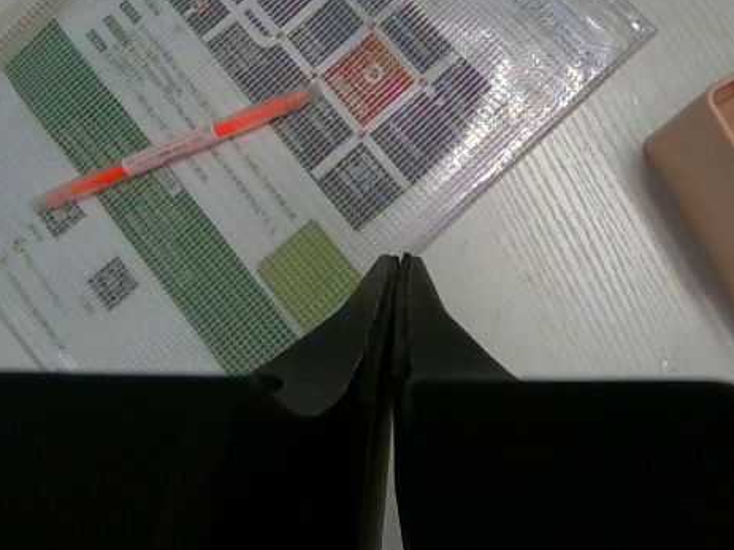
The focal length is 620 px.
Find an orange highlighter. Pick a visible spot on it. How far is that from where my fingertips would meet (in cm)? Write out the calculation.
Where the fingertips would meet: at (400, 271), depth ≈ 14.9 cm
Orange highlighter: at (262, 113), depth ≈ 29.6 cm
Forward = object depth − fingertip depth = 29.6 − 14.9 = 14.7 cm
Right of the fingertips ≈ -7.2 cm
Down from the fingertips ≈ -5.9 cm
Distance = √(forward² + right² + down²) = √(14.7² + (-7.2)² + (-5.9)²) = 17.4 cm
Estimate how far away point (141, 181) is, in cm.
30.4
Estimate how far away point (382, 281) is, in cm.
13.3
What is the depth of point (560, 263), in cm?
28.2
